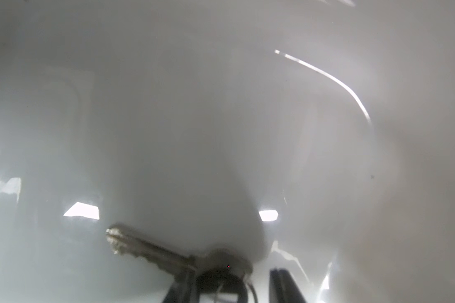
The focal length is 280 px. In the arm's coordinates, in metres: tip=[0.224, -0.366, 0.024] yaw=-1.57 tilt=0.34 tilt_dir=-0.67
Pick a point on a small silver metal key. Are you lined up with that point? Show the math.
Small silver metal key: pixel (127, 241)
Spot straight below the gripper: (238, 272)
Gap right in the image: about -0.037 m
Gap up in the image: about 0.014 m
Image right, in the arm's axes = (cos(yaw), sin(yaw)) = (cos(-1.57), sin(-1.57)) = (0.001, -1.000)
Image up, in the arm's axes = (-sin(yaw), cos(yaw)) = (1.000, 0.001)
Move = gap right * image right + gap up * image up = -0.037 * (0.001, -1.000) + 0.014 * (1.000, 0.001) = (0.014, 0.037) m
Target = tip + move = (0.224, -0.366) + (0.014, 0.037) = (0.238, -0.329) m
Distance to move = sqrt(0.014^2 + 0.037^2) = 0.040 m
Lined up (within 0.02 m)? 0.040 >= 0.02, so no
